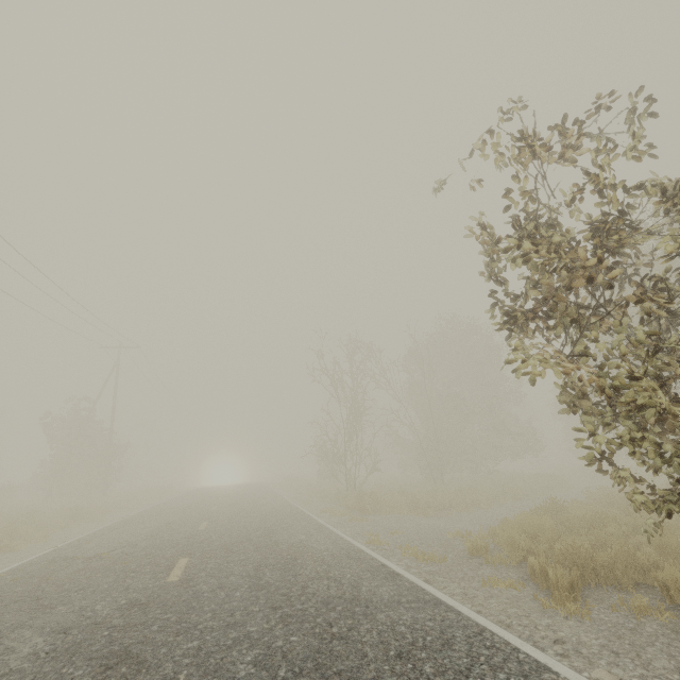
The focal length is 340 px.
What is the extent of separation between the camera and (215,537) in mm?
8672

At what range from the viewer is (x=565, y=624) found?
158 inches

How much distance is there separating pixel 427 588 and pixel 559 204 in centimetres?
557

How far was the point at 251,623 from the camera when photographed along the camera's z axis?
381 centimetres

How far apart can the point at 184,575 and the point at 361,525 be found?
256 inches

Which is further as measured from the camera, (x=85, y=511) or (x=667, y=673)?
(x=85, y=511)

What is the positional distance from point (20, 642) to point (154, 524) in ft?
29.0

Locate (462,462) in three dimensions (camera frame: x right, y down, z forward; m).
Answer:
(9.55, 9.55, 26.47)

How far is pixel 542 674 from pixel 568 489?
836 inches

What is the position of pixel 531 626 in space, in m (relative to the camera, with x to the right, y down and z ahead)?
(2.25, 3.36, 3.99)

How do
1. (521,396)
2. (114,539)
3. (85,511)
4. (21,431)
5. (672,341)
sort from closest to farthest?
(672,341)
(114,539)
(85,511)
(521,396)
(21,431)

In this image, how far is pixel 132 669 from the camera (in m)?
3.00

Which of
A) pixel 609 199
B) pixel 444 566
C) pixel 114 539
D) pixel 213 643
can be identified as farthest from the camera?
pixel 114 539

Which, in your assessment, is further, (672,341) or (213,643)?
(213,643)

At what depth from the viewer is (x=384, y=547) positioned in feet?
26.0

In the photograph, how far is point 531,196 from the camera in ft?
12.3

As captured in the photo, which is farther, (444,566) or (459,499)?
(459,499)

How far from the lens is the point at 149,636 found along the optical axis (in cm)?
358

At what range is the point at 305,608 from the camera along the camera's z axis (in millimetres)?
4184

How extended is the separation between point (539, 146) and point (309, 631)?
5.69 m

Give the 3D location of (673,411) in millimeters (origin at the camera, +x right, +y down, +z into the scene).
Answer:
(2889, 622, 2949)

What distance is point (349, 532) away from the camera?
31.7 feet

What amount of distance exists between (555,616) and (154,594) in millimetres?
5331
